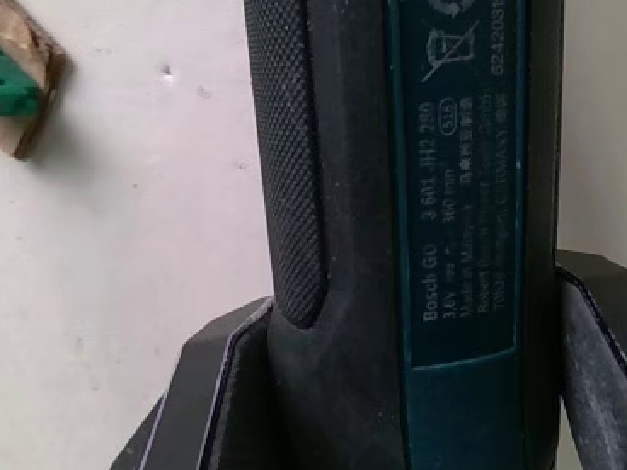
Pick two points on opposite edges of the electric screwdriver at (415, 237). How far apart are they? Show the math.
Real size ≈ 3.1 cm
Edges: (270, 237), (554, 237)
Apparent size = 554 − 270 = 284 px
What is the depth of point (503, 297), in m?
0.071
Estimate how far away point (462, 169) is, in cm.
6.7
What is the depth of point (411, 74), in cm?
6.3
